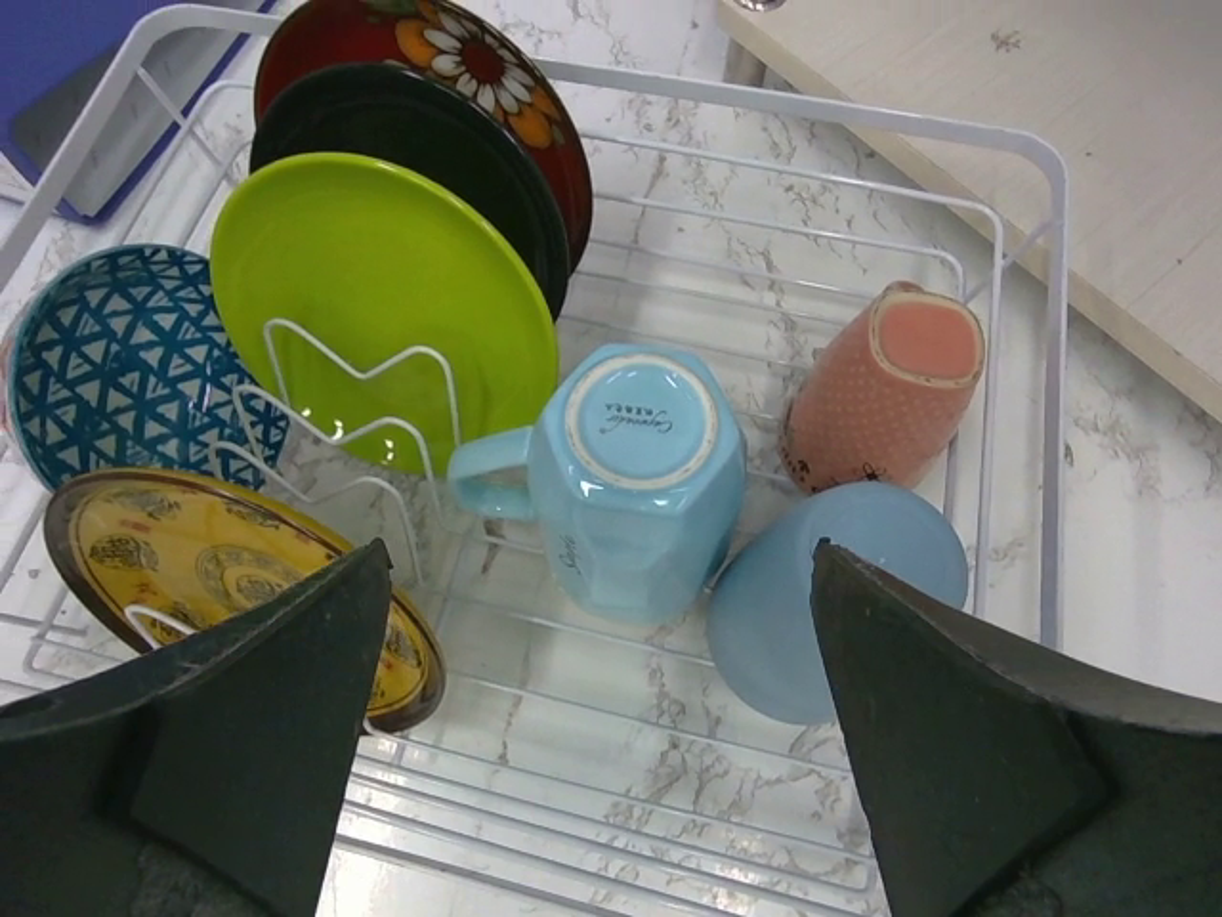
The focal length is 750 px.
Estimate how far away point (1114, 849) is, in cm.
6.2
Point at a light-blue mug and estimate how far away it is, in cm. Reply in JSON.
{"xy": [634, 457], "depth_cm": 22.8}
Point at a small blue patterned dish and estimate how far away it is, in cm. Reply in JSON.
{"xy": [125, 371], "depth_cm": 29.2}
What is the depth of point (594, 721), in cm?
32.7
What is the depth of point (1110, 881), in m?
0.065
